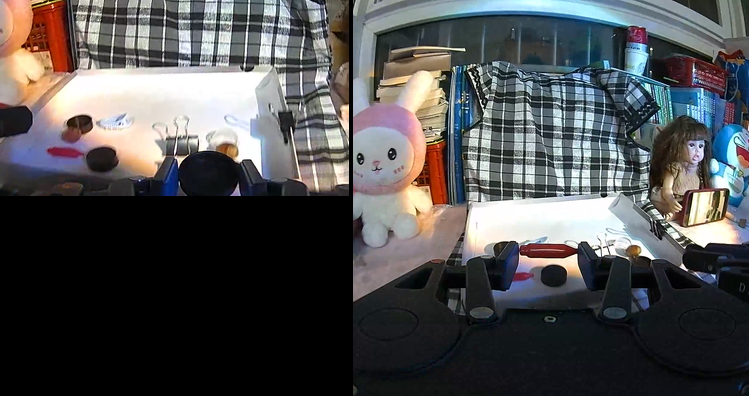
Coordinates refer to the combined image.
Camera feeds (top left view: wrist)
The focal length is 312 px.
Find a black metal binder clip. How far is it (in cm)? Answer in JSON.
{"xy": [182, 144], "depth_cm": 31.6}
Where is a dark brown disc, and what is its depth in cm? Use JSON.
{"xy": [101, 159], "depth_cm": 29.9}
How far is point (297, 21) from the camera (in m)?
0.438
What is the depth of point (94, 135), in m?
0.352
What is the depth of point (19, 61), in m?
0.456
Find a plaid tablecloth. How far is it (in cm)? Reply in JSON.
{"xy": [315, 150], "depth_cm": 31.2}
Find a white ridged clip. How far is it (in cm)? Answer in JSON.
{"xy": [116, 122], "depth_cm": 36.9}
